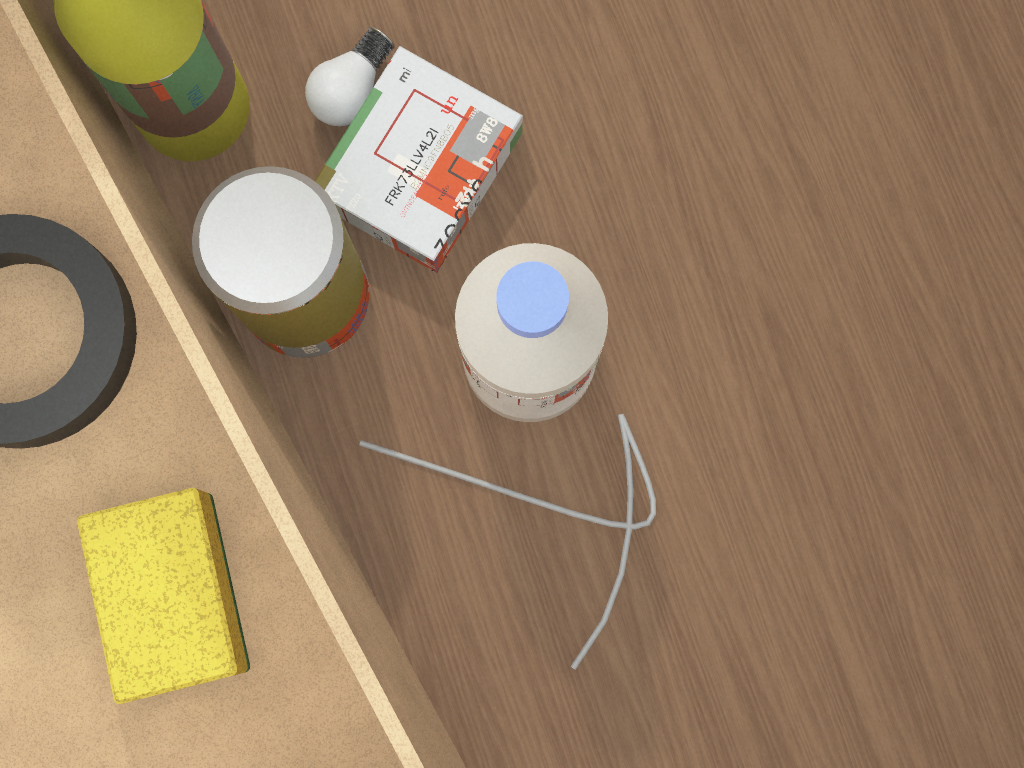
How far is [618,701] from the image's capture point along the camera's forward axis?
2.375ft

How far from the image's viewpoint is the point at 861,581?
73.2cm

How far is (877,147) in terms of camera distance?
0.766 metres

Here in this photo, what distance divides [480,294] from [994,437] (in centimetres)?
28.8

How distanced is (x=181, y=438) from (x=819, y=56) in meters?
0.387

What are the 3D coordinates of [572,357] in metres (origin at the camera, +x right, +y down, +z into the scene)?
(0.026, -0.011, 0.635)

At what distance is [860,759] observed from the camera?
0.719 meters

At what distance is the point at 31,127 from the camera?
0.765m

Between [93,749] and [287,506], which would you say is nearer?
[287,506]

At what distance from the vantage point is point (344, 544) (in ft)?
2.374

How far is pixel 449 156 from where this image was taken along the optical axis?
735mm

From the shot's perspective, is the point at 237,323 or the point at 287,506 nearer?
the point at 287,506

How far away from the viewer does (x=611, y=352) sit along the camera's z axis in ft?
2.460

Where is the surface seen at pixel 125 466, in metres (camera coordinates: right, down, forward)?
(-0.195, 0.042, 0.739)

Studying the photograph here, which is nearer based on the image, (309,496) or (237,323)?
(309,496)

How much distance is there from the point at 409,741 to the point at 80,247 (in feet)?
1.056

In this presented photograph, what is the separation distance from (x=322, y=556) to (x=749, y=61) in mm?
359
